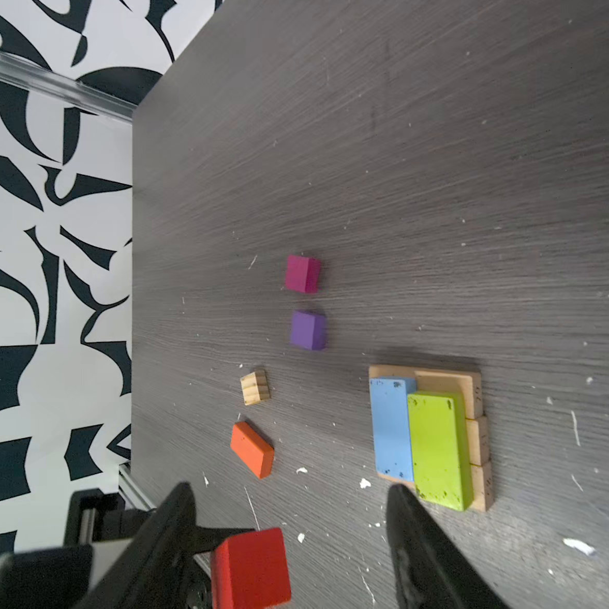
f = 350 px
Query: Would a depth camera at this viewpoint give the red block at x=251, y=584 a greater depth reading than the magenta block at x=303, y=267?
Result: no
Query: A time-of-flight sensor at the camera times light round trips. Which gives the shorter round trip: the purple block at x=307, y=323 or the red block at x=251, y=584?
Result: the red block
